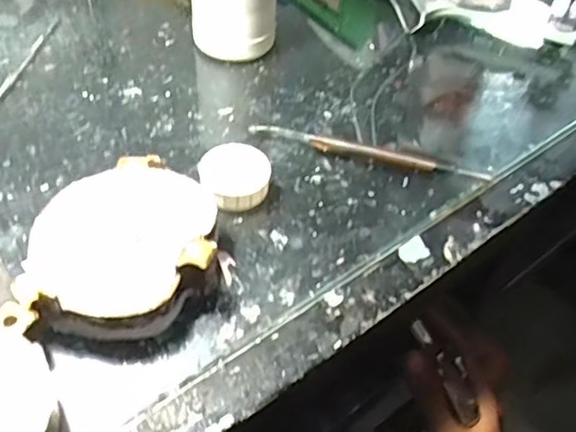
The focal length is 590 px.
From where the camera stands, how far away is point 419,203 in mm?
405

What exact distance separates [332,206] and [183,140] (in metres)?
0.121

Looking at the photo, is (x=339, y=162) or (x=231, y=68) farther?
(x=231, y=68)

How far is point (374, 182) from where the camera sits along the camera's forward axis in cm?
41.6

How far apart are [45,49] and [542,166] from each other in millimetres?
403

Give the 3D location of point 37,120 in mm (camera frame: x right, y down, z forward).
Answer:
(-180, -68, 432)

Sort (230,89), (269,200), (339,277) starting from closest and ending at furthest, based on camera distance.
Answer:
(339,277) → (269,200) → (230,89)

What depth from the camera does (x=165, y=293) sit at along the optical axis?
0.305 meters

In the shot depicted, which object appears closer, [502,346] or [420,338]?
[420,338]

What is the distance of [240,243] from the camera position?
36.8 centimetres

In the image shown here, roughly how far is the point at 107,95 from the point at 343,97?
0.599ft

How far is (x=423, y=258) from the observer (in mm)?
371

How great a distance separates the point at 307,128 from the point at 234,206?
0.105m

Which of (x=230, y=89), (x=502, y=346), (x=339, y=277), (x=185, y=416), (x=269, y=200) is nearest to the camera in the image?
(x=185, y=416)

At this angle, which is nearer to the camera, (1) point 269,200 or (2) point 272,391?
(2) point 272,391

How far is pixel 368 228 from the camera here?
1.257ft

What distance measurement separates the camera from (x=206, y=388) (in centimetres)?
30.3

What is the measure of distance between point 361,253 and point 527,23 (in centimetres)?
33.9

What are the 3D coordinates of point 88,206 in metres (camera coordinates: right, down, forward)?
(-0.113, -0.005, 0.336)

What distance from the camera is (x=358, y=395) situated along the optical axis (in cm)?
44.1

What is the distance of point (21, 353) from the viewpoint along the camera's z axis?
0.909ft

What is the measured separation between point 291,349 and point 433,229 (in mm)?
131

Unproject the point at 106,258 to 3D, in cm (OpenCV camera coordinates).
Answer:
(-9.5, 2.2, 31.2)
